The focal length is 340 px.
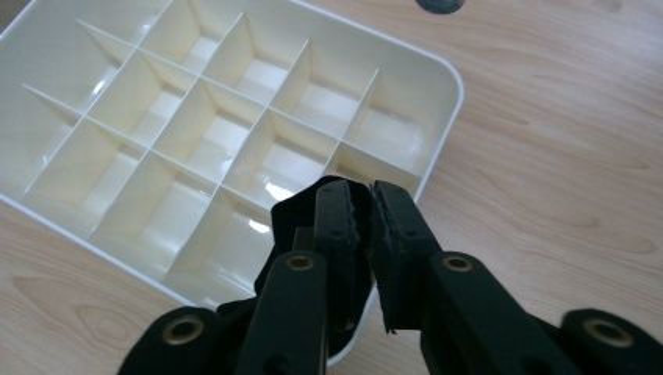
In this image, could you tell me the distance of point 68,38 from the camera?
0.261 metres

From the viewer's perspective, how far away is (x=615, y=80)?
28.8 cm

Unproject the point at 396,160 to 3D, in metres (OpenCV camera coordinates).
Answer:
(0.053, -0.023, 0.271)

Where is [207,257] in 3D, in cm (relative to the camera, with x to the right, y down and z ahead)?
(-9.2, 5.1, 25.3)

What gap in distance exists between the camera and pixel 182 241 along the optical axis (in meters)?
0.259

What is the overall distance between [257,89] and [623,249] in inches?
12.29

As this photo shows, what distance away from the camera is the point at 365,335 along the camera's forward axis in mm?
239

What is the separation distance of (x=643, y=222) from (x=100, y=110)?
0.415m

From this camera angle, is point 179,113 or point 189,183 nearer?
point 179,113

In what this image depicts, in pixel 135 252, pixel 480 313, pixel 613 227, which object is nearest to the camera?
pixel 480 313

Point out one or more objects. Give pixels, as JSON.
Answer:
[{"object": "cloth", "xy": [290, 214]}]

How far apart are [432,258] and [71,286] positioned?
0.288 m

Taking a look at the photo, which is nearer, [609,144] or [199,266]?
[199,266]

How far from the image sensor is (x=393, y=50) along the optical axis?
0.221 metres

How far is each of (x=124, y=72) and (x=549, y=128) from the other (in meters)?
0.338

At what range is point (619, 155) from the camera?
270 mm

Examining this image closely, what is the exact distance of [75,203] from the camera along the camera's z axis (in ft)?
0.861

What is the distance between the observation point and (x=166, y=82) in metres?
0.291
